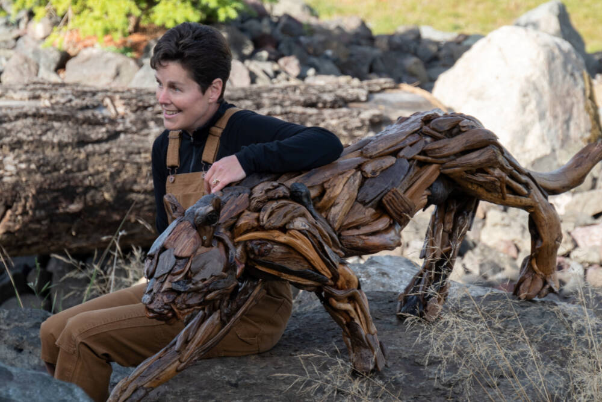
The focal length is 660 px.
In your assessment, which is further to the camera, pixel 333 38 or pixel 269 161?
pixel 333 38

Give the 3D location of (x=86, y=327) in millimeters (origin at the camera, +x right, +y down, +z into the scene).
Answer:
(-972, 574, 3021)

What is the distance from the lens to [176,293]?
252 centimetres

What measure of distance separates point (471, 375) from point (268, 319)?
102 centimetres

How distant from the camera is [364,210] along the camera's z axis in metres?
3.12

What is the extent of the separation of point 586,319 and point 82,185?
3.79m

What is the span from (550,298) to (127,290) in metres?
3.26

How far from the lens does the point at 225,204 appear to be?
9.09 feet

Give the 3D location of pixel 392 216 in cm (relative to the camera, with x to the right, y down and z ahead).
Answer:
(44, 8, 320)

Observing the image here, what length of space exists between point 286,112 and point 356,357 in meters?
3.46

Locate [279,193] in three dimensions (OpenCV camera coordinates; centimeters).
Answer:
(-9, -3, 281)

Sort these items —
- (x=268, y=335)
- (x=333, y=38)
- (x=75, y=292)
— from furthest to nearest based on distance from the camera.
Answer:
(x=333, y=38) → (x=75, y=292) → (x=268, y=335)

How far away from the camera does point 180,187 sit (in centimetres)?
325

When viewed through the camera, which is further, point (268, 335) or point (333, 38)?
point (333, 38)

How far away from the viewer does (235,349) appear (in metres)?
3.38

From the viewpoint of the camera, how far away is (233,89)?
6355 mm

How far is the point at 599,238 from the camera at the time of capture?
251 inches

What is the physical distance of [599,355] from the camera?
3.10 m

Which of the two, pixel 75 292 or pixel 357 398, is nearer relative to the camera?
pixel 357 398

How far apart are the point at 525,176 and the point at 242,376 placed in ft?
6.14

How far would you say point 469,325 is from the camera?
9.96 feet

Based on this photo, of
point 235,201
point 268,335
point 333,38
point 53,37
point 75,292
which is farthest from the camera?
point 333,38

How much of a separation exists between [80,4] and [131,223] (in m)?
4.69
